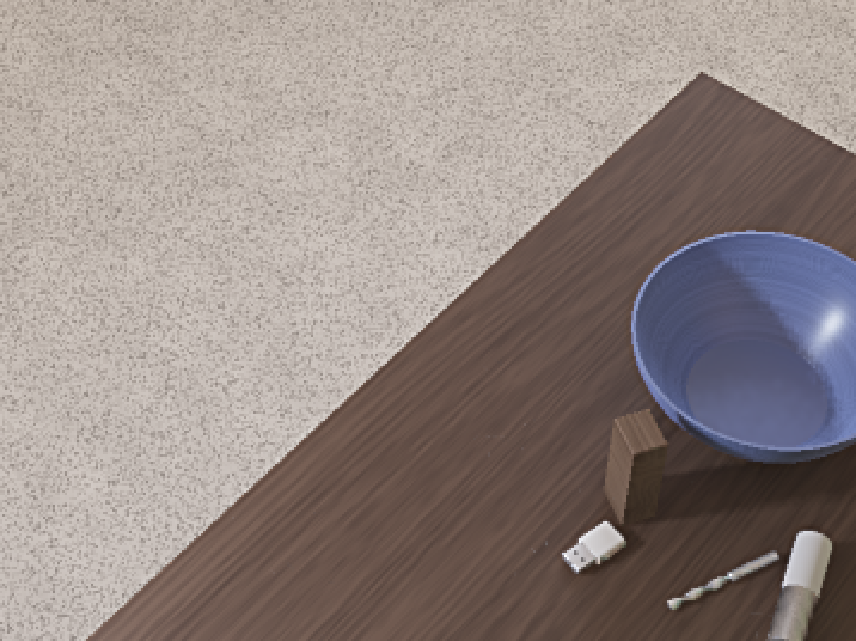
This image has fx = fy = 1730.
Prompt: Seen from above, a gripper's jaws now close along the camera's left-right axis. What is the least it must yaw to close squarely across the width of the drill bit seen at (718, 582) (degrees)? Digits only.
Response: 63

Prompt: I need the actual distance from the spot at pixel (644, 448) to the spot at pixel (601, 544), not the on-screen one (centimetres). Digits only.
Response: 6.2

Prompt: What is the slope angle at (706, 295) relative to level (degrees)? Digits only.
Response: 54

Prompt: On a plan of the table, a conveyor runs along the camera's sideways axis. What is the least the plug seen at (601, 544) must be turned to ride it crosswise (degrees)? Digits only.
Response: 52

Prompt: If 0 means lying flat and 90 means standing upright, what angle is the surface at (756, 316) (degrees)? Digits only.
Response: 46

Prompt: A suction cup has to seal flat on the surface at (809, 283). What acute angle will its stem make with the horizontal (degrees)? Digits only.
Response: 31

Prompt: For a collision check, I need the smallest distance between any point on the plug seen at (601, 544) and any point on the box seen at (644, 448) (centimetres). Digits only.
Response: 0.7

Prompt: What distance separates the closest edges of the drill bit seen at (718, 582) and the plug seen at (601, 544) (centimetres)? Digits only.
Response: 3.7

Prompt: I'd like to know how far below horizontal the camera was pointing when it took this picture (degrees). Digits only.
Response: 51

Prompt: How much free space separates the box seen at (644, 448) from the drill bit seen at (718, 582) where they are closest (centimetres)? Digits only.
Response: 4.7

